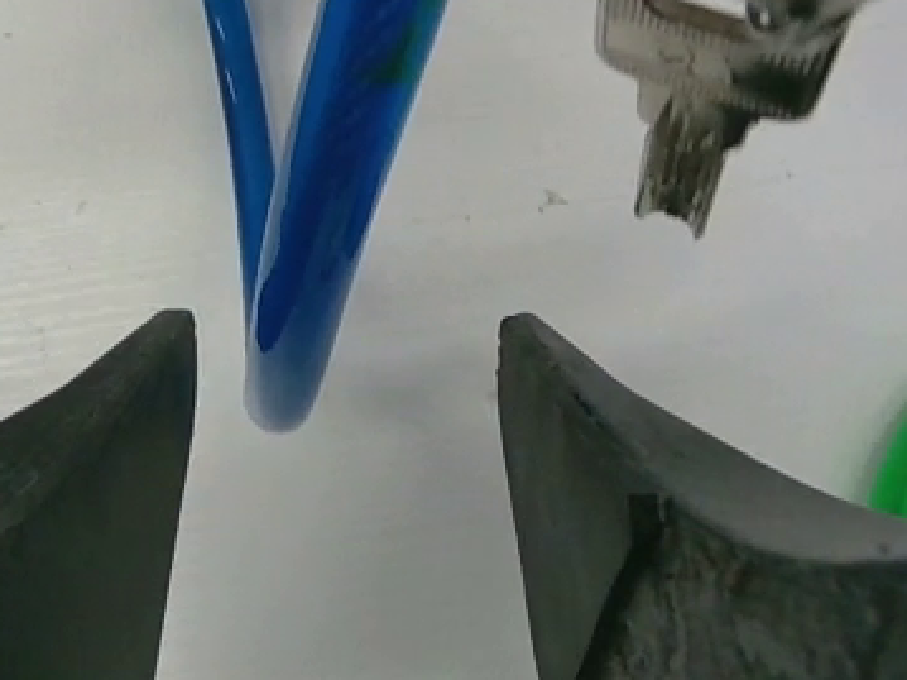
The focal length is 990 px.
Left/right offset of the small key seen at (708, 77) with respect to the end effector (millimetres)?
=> 29 millimetres to the right
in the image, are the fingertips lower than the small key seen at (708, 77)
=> yes
